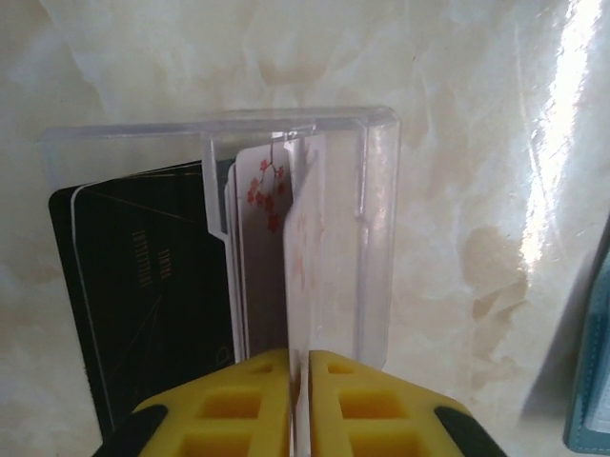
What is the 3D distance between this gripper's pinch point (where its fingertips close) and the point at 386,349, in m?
0.08

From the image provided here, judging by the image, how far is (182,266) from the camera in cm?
10.1

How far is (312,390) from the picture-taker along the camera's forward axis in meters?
0.07

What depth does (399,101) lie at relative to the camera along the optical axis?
0.417 ft

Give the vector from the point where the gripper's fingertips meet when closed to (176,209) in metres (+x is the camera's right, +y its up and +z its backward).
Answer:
(-0.032, 0.040, -0.002)

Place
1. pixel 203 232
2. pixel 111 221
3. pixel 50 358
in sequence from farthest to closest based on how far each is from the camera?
1. pixel 50 358
2. pixel 203 232
3. pixel 111 221

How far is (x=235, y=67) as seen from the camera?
126 mm

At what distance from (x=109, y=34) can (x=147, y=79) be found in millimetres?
18

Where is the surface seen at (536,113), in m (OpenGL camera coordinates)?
(0.081, 0.040, -0.126)

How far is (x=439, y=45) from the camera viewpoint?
4.76 inches

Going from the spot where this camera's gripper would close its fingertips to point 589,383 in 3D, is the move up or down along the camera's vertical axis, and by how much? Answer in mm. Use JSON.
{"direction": "down", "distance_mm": 25}

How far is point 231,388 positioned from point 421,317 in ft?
0.34

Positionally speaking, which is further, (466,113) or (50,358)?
(50,358)

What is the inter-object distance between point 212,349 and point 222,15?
106 millimetres

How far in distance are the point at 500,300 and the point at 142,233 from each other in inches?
5.33

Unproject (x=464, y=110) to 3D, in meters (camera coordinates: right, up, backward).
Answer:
(0.057, 0.041, -0.127)

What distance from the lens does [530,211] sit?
13.7 cm

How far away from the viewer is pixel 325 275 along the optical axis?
0.485 feet

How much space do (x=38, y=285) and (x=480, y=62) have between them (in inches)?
7.47

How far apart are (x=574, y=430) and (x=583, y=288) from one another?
58mm

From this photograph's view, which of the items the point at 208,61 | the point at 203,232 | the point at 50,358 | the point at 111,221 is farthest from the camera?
the point at 50,358

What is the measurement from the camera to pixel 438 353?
0.520ft

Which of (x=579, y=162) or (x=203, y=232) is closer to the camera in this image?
(x=203, y=232)

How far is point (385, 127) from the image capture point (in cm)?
13.0

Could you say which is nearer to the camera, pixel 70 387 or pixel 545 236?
pixel 545 236

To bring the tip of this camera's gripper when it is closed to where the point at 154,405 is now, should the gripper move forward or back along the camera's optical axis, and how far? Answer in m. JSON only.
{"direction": "back", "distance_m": 0.030}

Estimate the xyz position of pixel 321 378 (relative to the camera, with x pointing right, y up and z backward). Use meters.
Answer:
(0.005, -0.029, -0.074)
